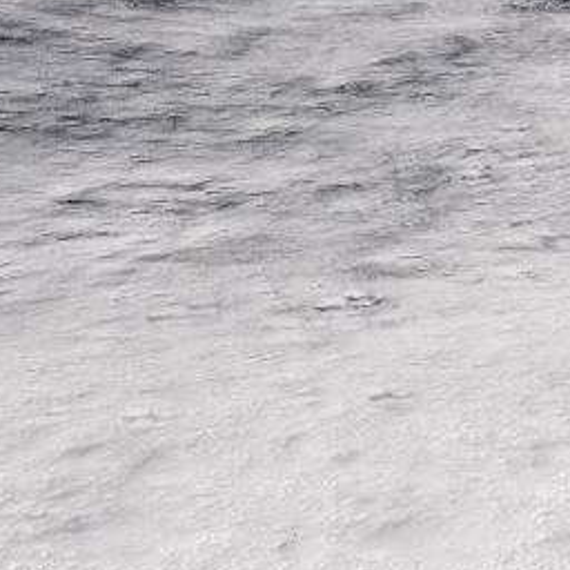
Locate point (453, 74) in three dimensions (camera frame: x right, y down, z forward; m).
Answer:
(12.99, -16.36, 52.30)

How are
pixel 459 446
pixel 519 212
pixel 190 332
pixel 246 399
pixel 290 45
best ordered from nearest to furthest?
pixel 459 446
pixel 246 399
pixel 190 332
pixel 519 212
pixel 290 45

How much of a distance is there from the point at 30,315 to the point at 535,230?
717 inches

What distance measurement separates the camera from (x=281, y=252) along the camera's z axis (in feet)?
78.7

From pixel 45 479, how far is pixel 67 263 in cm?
1156

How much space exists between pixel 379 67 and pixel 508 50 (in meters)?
17.7

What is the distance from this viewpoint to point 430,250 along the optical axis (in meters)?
24.6

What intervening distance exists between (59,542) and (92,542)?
0.41m

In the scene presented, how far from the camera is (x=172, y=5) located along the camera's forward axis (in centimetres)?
7075

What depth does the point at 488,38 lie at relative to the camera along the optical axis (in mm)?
66961

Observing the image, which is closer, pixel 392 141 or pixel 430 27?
pixel 392 141

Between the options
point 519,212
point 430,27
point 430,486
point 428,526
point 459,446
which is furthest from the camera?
point 430,27

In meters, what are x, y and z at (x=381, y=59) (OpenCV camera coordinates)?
(7.90, -18.51, 55.88)

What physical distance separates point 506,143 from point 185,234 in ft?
70.6

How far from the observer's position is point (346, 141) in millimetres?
38285

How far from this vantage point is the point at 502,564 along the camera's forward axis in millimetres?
9217

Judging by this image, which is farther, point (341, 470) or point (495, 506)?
point (341, 470)

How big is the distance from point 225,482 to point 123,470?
1605mm

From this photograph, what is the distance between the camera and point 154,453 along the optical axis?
1250 cm

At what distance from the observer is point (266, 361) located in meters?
15.9

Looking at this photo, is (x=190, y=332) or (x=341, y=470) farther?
(x=190, y=332)

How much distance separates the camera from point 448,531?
999cm

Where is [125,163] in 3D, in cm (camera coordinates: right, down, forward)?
(-651, -537, 3189)
